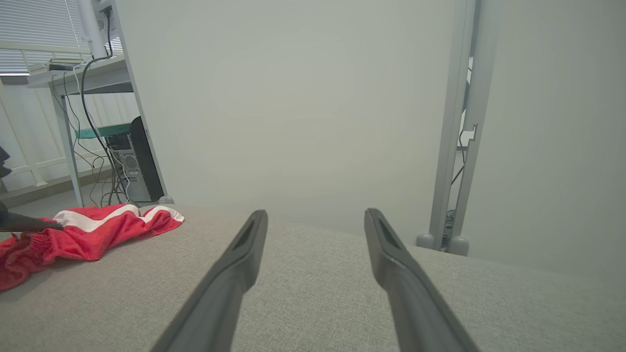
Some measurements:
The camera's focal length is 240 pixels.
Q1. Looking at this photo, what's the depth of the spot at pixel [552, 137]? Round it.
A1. 17 inches

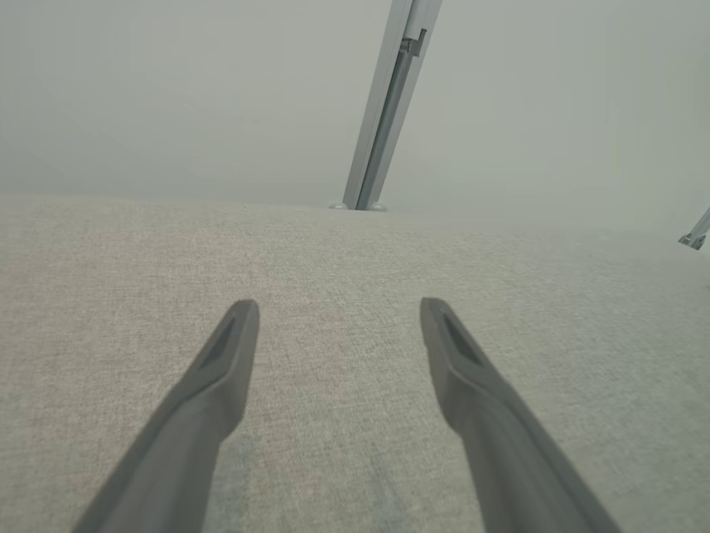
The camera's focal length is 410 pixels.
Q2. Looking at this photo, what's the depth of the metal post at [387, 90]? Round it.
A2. 23 inches

